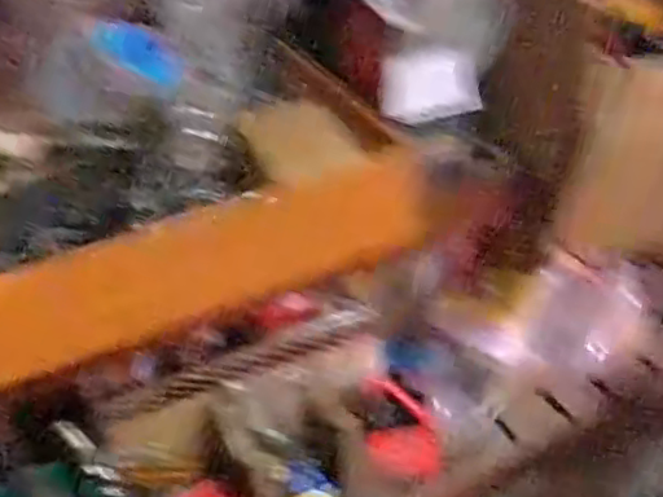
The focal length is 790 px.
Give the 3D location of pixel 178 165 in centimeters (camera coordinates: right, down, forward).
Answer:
(-10.1, -5.5, 52.6)

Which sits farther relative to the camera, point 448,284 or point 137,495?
point 448,284

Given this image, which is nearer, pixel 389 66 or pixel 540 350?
pixel 389 66

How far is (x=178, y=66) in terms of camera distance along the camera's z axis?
55.1 centimetres

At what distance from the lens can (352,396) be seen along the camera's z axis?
71.8 centimetres

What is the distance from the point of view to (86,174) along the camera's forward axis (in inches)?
20.40

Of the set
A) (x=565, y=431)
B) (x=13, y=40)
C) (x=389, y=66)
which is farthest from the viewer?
(x=565, y=431)

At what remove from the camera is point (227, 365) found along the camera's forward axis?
2.312 feet

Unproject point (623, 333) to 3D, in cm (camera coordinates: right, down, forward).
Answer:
(31.3, 9.1, 83.4)

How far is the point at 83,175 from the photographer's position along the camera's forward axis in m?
0.52

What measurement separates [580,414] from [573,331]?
0.09 meters

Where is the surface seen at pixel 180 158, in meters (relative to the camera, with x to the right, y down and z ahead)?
(-0.099, -0.059, 0.527)

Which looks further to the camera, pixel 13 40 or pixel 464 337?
pixel 464 337

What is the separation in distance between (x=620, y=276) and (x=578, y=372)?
0.373ft

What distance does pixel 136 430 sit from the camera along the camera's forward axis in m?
0.71

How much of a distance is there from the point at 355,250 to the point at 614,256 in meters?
0.43

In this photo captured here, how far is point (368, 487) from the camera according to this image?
710 mm

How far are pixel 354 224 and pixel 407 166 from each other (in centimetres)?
5.2

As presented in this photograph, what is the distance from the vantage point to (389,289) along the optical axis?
0.85m

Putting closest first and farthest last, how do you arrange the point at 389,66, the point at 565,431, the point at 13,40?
1. the point at 389,66
2. the point at 13,40
3. the point at 565,431

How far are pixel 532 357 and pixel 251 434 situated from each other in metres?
0.31

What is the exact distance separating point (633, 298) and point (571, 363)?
0.10 metres

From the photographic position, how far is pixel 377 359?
2.568ft
